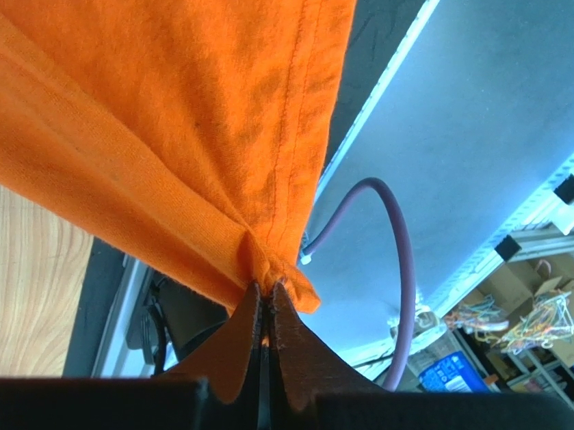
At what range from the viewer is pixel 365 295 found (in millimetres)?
627

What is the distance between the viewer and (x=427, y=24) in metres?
0.266

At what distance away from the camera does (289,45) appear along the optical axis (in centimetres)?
20.9

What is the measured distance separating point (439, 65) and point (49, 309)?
0.335 meters

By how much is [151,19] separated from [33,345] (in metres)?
0.304

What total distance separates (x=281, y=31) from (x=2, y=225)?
19.0 centimetres

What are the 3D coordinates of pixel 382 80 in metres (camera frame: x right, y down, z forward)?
(0.061, -0.087, 0.287)

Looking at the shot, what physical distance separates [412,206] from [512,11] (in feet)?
0.695

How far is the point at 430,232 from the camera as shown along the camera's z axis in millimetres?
550

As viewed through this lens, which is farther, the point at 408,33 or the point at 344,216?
the point at 344,216

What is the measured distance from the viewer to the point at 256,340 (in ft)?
0.268

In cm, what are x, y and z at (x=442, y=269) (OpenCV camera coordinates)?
(24.1, 8.5, 70.0)

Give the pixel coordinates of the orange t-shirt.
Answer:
[136,94]

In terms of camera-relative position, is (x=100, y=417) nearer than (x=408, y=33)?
Yes

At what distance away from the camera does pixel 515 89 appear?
0.371m

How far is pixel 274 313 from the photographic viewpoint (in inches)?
3.84

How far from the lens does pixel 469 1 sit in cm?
26.7

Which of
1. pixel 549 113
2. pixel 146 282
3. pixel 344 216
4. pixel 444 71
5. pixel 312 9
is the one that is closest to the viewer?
pixel 312 9
